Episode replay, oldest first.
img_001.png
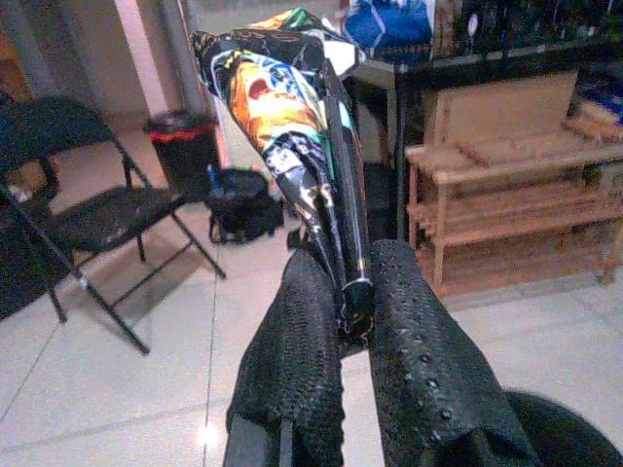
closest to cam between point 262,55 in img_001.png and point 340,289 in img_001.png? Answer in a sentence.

Out of point 262,55 in img_001.png and point 340,289 in img_001.png, closest to the camera is point 340,289 in img_001.png.

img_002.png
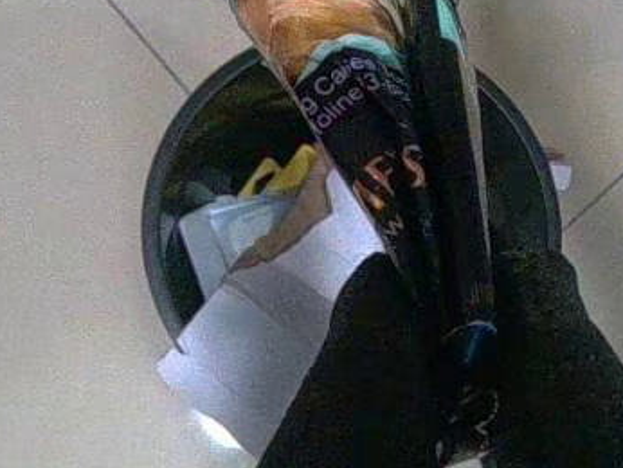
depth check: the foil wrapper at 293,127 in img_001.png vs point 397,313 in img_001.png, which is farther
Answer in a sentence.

Looking at the foil wrapper at 293,127 in img_001.png and point 397,313 in img_001.png, the one further back is the foil wrapper at 293,127 in img_001.png.

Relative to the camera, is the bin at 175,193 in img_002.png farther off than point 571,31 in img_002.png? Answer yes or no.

No

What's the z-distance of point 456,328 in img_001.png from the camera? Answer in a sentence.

The camera sees point 456,328 in img_001.png at a depth of 7.1cm.

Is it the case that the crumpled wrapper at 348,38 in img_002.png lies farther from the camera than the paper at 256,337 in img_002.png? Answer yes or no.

No

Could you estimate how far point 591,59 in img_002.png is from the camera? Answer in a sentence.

The depth at point 591,59 in img_002.png is 69.9cm.

